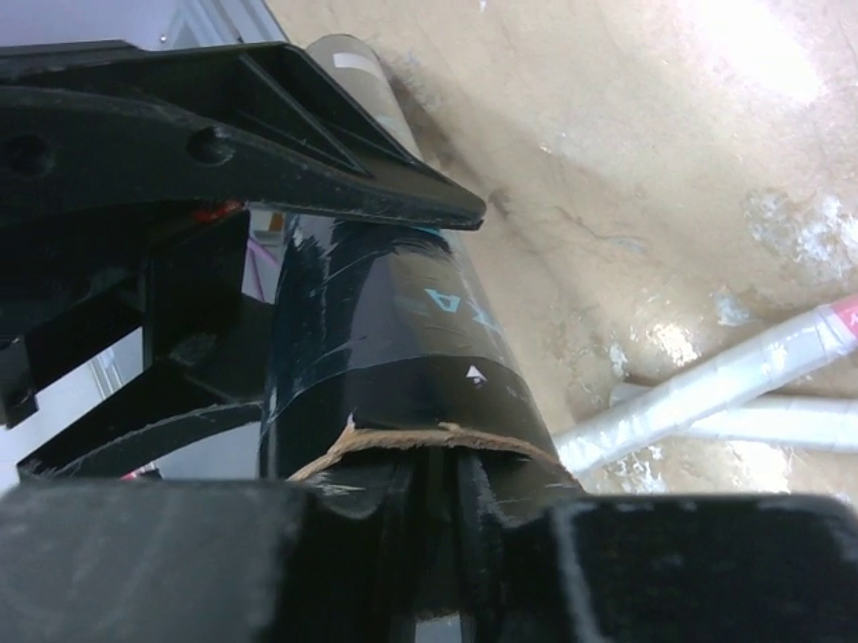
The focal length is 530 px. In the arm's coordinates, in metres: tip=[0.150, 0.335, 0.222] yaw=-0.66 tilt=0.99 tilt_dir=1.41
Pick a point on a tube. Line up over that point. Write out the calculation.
Tube: at (814, 338)
Spot straight below the gripper: (642, 343)
Error right in the picture ~ 0.086 m
Error up in the picture ~ 0.010 m
Picture right, in the arm's axes = (cos(yaw), sin(yaw)) = (cos(-0.66), sin(-0.66)) = (0.790, -0.613)
Picture up, in the arm's axes = (-sin(yaw), cos(yaw)) = (0.613, 0.790)
Move = error right * picture right + error up * picture up = 0.086 * (0.790, -0.613) + 0.010 * (0.613, 0.790) = (0.074, -0.045) m
New position = tip + move = (0.150, 0.335) + (0.074, -0.045) = (0.224, 0.290) m
Length of the move = sqrt(0.074**2 + (-0.045)**2) = 0.087 m
Lined up already (within 0.02 m)? 0.087 >= 0.02, so no
